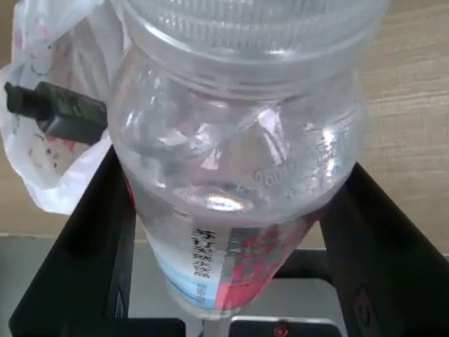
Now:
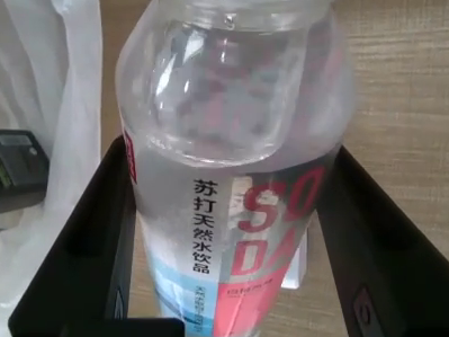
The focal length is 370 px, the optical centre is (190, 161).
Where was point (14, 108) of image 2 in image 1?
[93, 88]
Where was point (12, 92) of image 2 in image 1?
[93, 79]
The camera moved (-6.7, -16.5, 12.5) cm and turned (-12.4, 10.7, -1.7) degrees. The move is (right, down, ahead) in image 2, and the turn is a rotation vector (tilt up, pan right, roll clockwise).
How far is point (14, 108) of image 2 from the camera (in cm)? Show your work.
Match in image 1: (93, 88)
Lens distortion: small
Corrected for the turn = (93, 88) rotated by (12.4, -10.7, 1.7) degrees = (7, -14)
Shift in y = -14 − 108 = -122 px
Pixels from centre = -14 − 161 = -175 px
Depth = (focal length × move down − pixels from centre × move ahead) / shift = (370 × (-16.5) − (-175) × 12.5) / (-122) = (-6105 − (-2187.5)) / (-122) = -3917.5 / (-122) = 32.1 cm
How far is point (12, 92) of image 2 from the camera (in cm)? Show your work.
Match in image 1: (93, 79)
Lens distortion: small
Corrected for the turn = (93, 79) rotated by (12.4, -10.7, 1.7) degrees = (7, -25)
Shift in y = -25 − 92 = -117 px
Pixels from centre = -25 − 161 = -186 px
Depth = (focal length × move down − pixels from centre × move ahead) / shift = (370 × (-16.5) − (-186) × 12.5) / (-117) = (-6105 − (-2325)) / (-117) = -3780 / (-117) = 32.3 cm
